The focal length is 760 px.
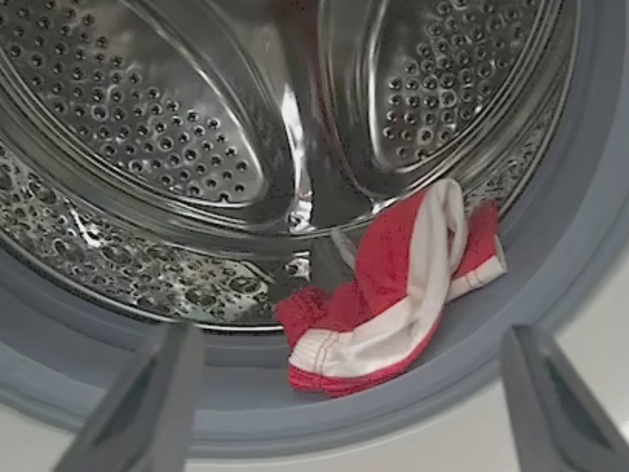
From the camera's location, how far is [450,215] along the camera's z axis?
34.4 centimetres

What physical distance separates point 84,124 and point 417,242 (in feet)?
1.209

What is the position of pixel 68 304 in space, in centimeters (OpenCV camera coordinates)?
(-11.9, 3.5, 37.3)

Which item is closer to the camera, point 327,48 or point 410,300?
point 410,300

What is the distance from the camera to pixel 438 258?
33.1cm

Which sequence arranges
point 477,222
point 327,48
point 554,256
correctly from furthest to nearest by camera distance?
point 327,48, point 477,222, point 554,256

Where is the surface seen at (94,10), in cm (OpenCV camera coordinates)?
(-16.4, -16.6, 56.6)

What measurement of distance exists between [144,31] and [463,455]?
0.397 metres

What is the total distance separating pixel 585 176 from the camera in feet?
0.909

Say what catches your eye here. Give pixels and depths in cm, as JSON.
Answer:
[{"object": "port", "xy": [238, 73], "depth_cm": 58.9}]

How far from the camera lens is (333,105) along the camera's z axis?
1.979ft

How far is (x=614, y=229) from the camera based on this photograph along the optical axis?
28.0 cm

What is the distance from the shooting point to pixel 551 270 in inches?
11.42

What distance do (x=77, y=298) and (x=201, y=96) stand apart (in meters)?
0.265

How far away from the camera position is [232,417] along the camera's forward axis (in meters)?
0.328

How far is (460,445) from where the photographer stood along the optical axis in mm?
337

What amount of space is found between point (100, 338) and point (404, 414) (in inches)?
5.92
